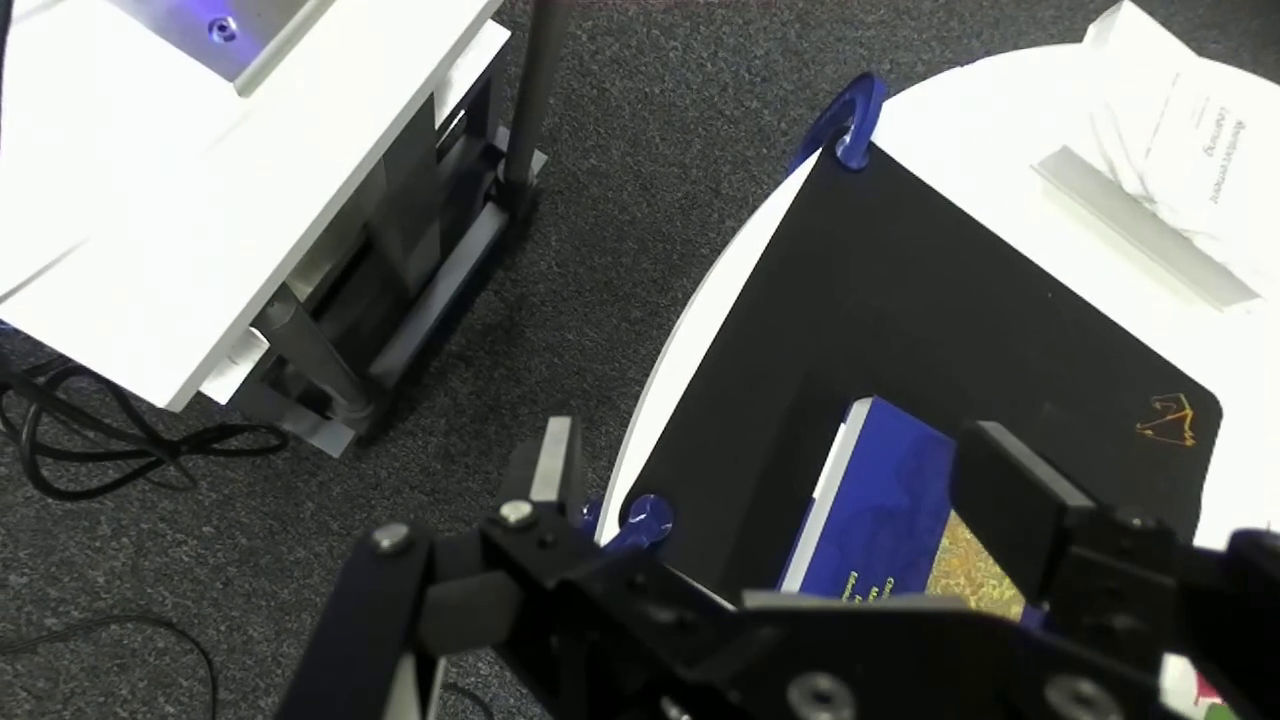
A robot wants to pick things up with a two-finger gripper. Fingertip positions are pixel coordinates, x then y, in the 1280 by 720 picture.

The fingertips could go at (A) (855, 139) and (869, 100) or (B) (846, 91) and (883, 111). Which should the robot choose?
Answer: B

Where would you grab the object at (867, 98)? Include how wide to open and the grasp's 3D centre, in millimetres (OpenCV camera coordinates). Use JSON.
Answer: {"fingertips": [[841, 109], [883, 131]], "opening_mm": 40, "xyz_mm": [188, -193, 553]}

